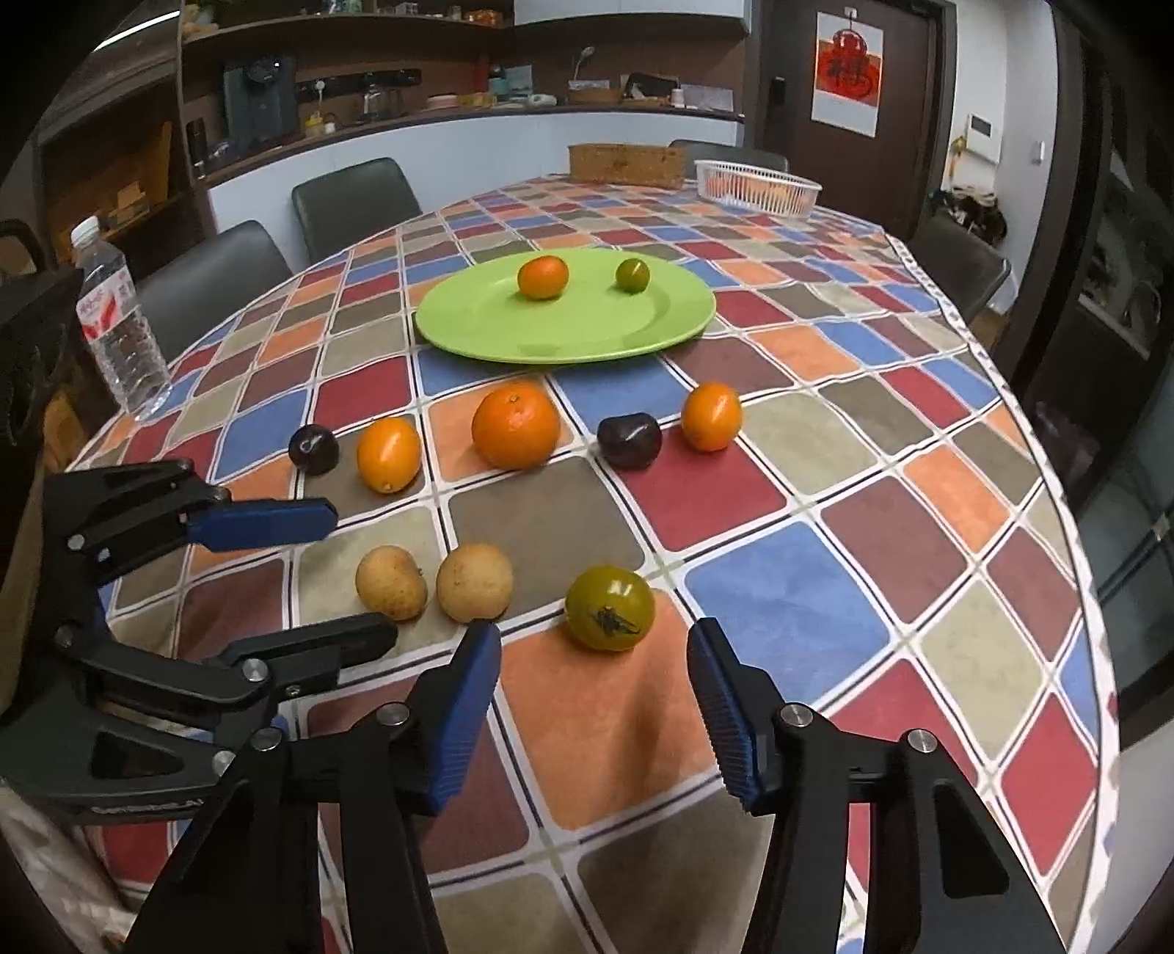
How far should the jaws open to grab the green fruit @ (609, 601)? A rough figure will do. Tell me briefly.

3 cm, roughly.

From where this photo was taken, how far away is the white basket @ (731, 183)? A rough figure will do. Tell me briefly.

Its depth is about 67 cm.

